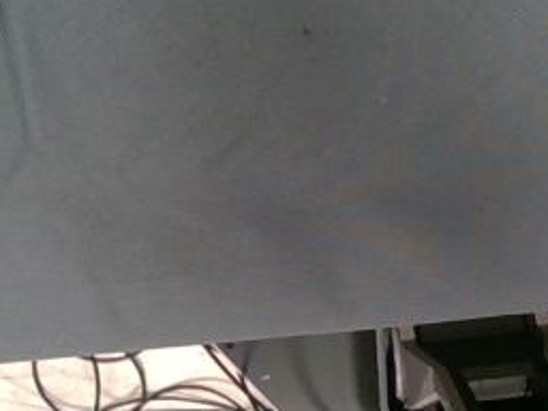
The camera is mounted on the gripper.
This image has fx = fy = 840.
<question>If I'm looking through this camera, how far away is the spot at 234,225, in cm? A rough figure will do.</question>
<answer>Around 22 cm.</answer>
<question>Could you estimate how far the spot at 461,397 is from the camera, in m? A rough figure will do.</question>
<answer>0.71 m.</answer>
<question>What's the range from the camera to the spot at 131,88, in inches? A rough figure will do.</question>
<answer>The camera is 8 in from the spot at 131,88.</answer>
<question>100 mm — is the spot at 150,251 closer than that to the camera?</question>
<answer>No.</answer>
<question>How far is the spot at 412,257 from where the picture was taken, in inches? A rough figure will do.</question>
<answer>The spot at 412,257 sits about 9 in away.</answer>
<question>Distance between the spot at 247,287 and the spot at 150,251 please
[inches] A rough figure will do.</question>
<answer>Around 1 in, point to point.</answer>
